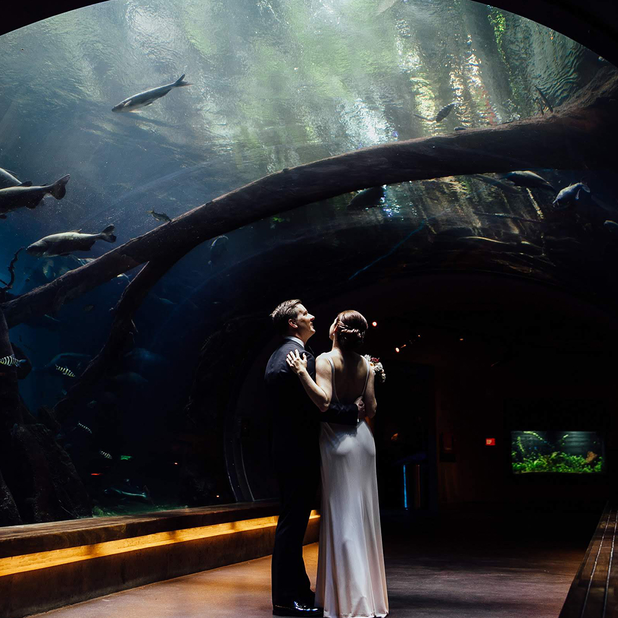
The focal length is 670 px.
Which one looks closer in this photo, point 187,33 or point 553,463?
point 187,33

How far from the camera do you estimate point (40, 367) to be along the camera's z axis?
8938mm

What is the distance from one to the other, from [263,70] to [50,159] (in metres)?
2.70

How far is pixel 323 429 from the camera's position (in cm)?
405

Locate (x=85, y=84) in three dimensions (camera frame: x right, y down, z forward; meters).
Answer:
(-2.30, -2.31, 6.95)

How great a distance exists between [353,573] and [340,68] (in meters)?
4.91

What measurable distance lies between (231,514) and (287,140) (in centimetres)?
420

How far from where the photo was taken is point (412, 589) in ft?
16.9

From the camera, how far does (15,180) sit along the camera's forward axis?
770 centimetres

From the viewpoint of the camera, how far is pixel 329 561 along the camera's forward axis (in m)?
3.81

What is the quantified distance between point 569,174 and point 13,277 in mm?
6619

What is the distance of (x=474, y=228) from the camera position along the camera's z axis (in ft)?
30.5

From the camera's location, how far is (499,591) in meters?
5.04

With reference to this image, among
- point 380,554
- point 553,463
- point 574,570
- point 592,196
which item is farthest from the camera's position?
point 553,463

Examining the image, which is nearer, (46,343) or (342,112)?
(342,112)

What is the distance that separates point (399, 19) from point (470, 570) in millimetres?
5108

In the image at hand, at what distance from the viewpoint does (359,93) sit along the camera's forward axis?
7.00 metres

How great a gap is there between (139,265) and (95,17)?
364cm

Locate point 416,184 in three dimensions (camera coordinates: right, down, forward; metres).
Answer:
(1.34, -1.55, 8.38)

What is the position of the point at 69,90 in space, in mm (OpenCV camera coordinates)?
(-2495, -2276, 7031)

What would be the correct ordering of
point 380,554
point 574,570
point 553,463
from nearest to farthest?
point 380,554
point 574,570
point 553,463

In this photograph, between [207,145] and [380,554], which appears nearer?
[380,554]

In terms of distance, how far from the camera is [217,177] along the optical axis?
8320 millimetres
